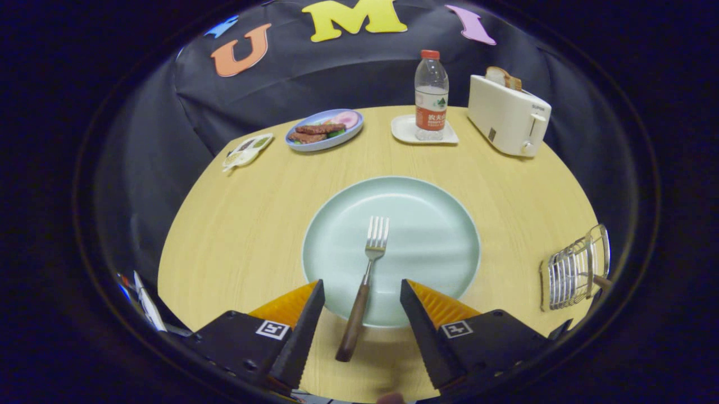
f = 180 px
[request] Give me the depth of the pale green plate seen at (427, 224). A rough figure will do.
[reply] Roughly 9 inches.
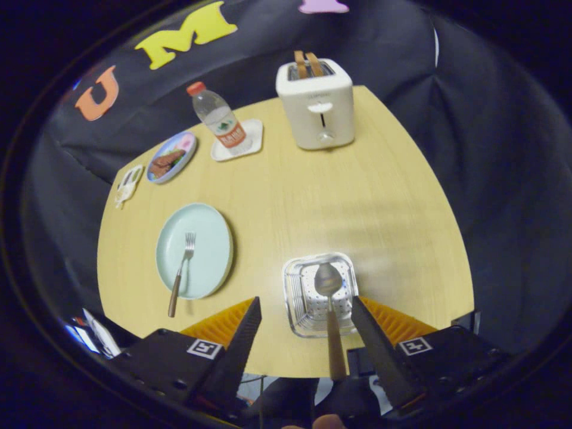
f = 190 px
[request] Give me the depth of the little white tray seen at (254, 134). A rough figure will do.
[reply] Roughly 18 inches.
